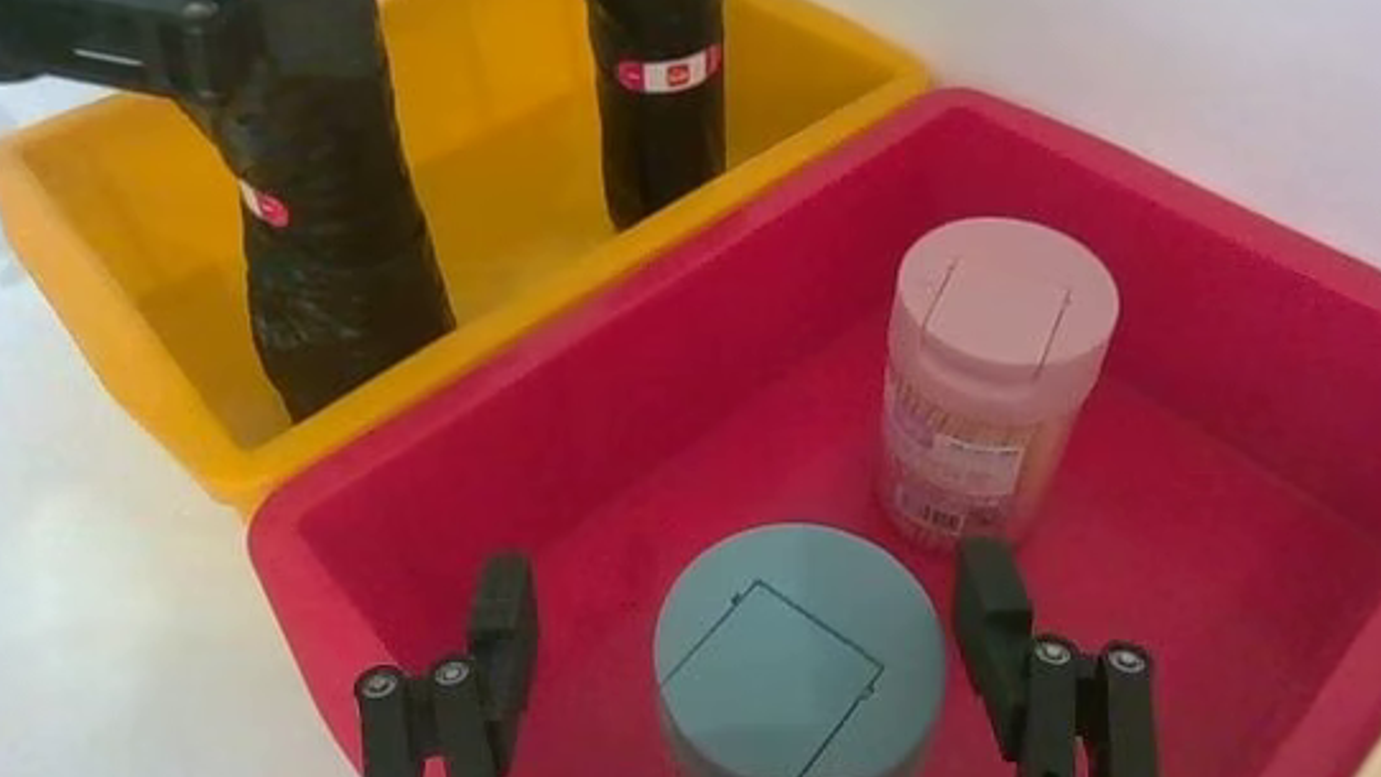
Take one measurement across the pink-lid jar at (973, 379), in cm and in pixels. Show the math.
Real size ~ 4.5 cm
Endpoints: (887, 365), (1085, 398)
Size in the image = sqrt((1085 - 887)**2 + (398 - 365)**2) = 201 px
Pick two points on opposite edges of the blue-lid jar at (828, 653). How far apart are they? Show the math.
Real size ~ 4.7 cm
Endpoints: (656, 653), (944, 653)
Size in the image = 944 - 656 = 288 px
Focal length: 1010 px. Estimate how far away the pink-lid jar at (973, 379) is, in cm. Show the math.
Distance from the camera = focal length * real size / size in the image = 1010 * 4.5 / 201 = 22.6 cm
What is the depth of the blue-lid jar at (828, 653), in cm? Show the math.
Distance from the camera = focal length * real size / size in the image = 1010 * 4.7 / 288 = 16.5 cm
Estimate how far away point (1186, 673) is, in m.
0.246
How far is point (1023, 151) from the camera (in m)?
0.293
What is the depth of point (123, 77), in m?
0.188
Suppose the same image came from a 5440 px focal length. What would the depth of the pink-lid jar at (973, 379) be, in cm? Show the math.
Distance from the camera = focal length * real size / size in the image = 5440 * 4.5 / 201 = 121.8 cm
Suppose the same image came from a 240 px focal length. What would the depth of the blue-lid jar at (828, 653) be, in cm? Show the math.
Distance from the camera = focal length * real size / size in the image = 240 * 4.7 / 288 = 3.9 cm
